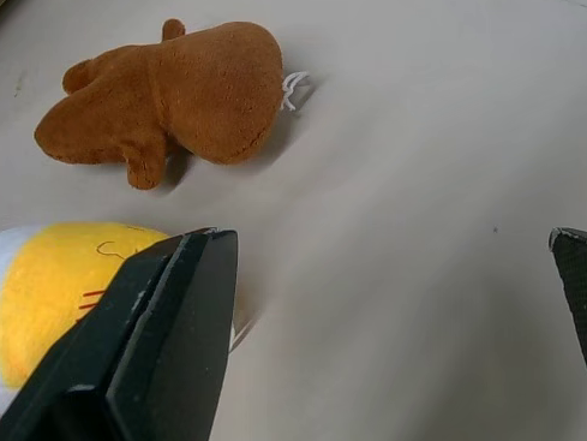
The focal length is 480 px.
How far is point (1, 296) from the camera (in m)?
0.14
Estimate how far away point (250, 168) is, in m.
0.21
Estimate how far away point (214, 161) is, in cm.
19.7
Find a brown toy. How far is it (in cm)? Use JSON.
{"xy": [169, 94], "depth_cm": 18.7}
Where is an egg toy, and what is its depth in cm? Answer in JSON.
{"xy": [35, 303], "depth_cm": 13.5}
